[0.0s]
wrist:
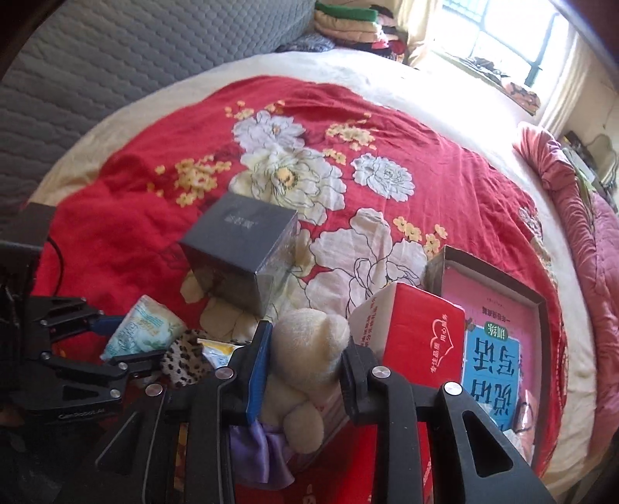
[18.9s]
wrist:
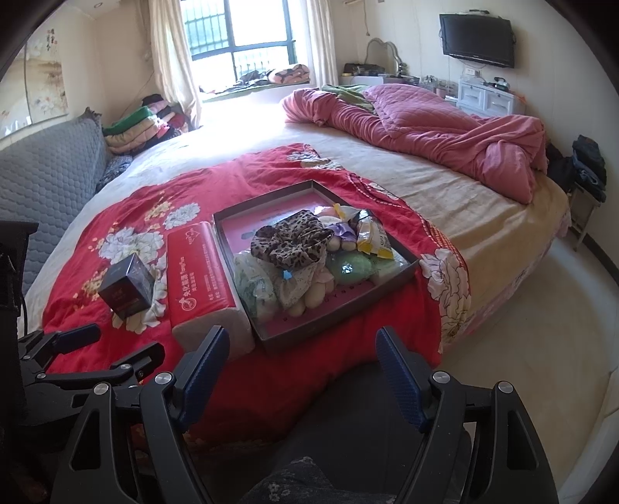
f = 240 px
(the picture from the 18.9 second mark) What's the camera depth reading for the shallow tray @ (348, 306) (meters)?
0.26
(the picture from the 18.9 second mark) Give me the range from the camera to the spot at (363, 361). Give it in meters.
0.26
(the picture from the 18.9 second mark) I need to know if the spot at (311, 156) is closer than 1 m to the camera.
Yes.
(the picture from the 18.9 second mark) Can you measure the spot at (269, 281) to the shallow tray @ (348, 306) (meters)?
0.09
